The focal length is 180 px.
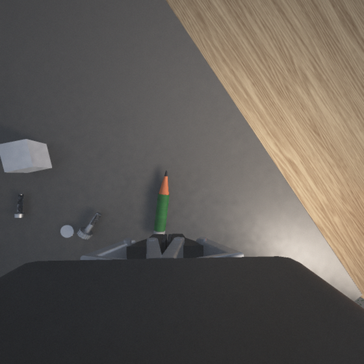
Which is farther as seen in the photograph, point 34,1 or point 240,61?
point 240,61

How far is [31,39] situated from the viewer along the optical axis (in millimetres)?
243

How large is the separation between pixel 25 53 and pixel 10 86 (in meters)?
0.05

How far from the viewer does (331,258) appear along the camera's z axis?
0.918 feet

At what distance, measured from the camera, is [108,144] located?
25.4cm

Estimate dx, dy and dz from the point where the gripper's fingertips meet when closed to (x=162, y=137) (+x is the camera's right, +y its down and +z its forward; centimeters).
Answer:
(-1.8, -11.5, 13.1)

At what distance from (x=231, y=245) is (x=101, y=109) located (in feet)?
0.91

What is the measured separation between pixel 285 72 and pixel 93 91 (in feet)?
3.73

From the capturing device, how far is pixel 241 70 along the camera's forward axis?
3.204ft

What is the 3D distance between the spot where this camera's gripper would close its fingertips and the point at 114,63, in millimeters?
265

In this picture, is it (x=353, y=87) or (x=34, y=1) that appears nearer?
(x=34, y=1)

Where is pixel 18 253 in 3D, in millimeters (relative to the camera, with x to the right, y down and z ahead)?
(-236, 103, 253)

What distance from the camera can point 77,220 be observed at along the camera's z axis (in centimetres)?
25.6

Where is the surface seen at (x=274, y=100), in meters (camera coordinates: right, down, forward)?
(0.525, -0.463, 0.993)

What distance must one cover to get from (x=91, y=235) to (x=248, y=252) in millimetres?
234

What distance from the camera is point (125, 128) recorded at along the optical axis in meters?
0.26

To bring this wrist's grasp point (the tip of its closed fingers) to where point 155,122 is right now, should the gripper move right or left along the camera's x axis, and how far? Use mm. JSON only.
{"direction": "left", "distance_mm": 28}

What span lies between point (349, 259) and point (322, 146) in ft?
2.29

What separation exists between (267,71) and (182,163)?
105.1 cm

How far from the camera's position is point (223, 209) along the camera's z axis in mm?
267

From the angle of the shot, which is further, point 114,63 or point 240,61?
point 240,61

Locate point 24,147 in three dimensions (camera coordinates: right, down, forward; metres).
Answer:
(-0.193, -0.042, 0.215)

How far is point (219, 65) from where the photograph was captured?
96.9 cm

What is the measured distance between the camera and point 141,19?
25.0 cm
